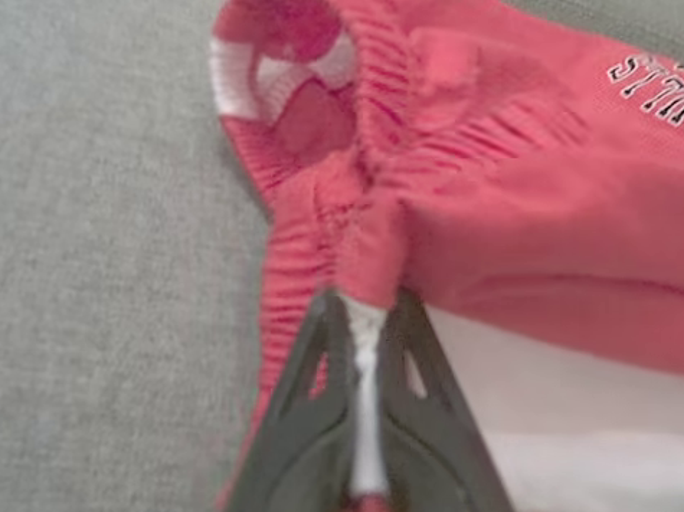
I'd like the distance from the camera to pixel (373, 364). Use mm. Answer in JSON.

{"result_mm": 86}

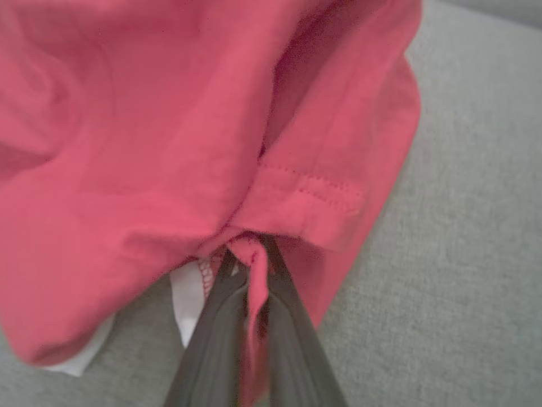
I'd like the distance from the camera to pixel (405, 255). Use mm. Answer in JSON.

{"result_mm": 120}

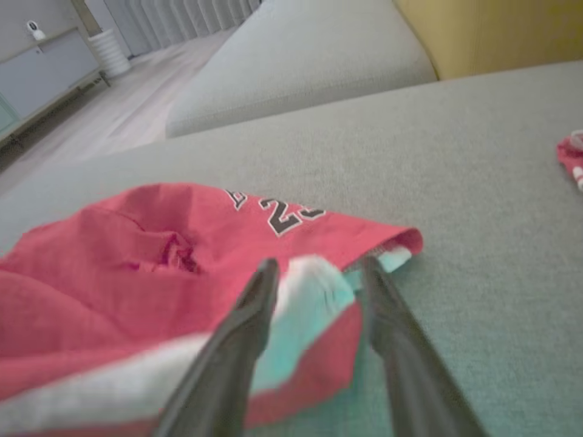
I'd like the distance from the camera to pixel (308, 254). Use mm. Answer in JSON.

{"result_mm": 161}

